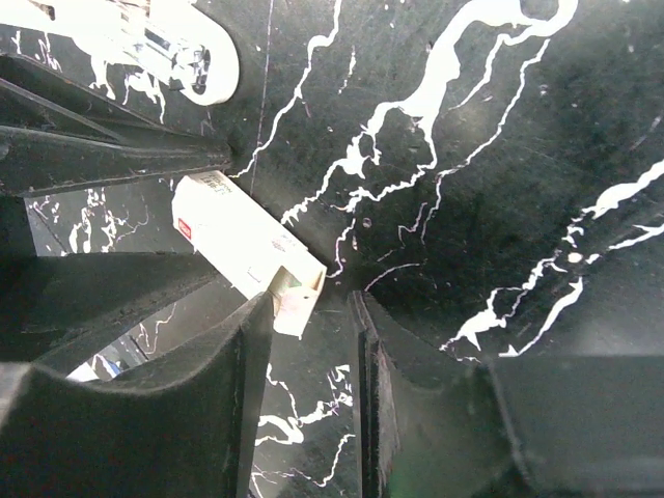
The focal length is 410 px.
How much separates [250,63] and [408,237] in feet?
0.261

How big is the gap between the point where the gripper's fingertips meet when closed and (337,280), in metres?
0.013

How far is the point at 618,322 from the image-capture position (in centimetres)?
10.4

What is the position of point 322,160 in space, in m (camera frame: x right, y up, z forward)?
(-0.004, 0.031, 0.138)

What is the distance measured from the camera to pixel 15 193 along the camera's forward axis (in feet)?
0.348

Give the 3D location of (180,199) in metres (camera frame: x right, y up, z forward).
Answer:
(-0.061, 0.021, 0.162)

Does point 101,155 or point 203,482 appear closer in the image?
point 203,482

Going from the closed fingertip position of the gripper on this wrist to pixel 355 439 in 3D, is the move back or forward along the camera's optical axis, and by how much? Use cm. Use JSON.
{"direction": "forward", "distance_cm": 4.0}

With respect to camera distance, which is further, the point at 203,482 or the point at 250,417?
the point at 250,417

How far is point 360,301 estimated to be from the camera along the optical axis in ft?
0.428

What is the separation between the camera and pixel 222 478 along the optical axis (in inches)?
3.14

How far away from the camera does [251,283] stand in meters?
0.155

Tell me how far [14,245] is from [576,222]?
19.3 centimetres

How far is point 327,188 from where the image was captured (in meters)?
0.141

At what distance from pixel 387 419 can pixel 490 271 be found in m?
0.059

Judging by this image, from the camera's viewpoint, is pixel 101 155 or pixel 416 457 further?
pixel 101 155

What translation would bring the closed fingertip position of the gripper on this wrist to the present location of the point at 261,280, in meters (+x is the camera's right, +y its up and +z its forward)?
(-0.018, 0.006, 0.003)

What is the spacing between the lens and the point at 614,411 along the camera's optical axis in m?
0.032

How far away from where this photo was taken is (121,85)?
18.6 centimetres

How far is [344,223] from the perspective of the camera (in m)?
0.143

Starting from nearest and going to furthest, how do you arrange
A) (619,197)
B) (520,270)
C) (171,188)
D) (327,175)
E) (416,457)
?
1. (416,457)
2. (619,197)
3. (520,270)
4. (327,175)
5. (171,188)

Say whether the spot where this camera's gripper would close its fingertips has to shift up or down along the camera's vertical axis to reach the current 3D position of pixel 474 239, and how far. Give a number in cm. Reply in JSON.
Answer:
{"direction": "up", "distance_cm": 2.1}

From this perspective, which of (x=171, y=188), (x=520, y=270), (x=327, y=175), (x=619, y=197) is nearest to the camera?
(x=619, y=197)

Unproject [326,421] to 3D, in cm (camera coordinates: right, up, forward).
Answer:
(-0.3, -8.2, 19.8)

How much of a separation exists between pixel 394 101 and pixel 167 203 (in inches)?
5.30

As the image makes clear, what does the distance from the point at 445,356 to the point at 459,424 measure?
0.038 meters

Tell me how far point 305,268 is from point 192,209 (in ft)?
0.170
